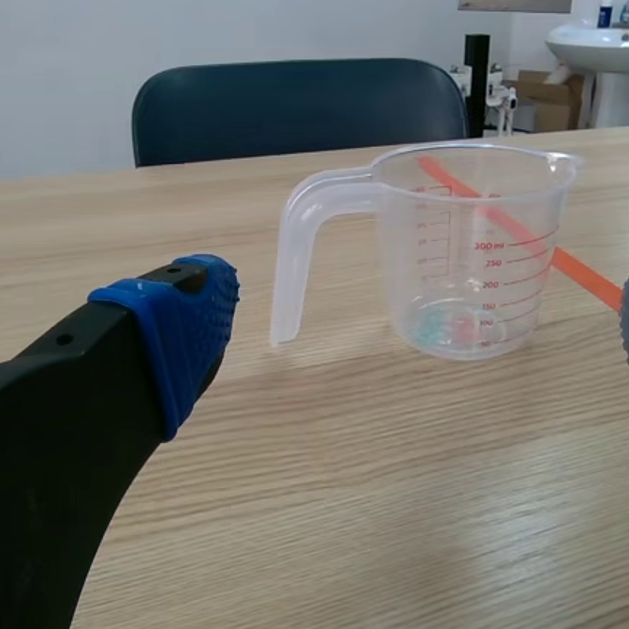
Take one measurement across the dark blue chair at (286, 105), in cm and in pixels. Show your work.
Real size ≈ 43.0 cm
Opposite edges: (131, 119), (461, 90)
Size in the image = √((461 − 131)² + (119 − 90)²) = 331 px
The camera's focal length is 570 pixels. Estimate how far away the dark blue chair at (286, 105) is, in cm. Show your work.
Distance from the camera = focal length × real size / size in the image = 570 × 43.0 / 331 = 74.0 cm
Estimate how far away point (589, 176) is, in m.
0.547
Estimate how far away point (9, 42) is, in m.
1.183
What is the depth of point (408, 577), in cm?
17.3
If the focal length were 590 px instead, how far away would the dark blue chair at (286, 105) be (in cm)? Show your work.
Distance from the camera = focal length × real size / size in the image = 590 × 43.0 / 331 = 76.6 cm
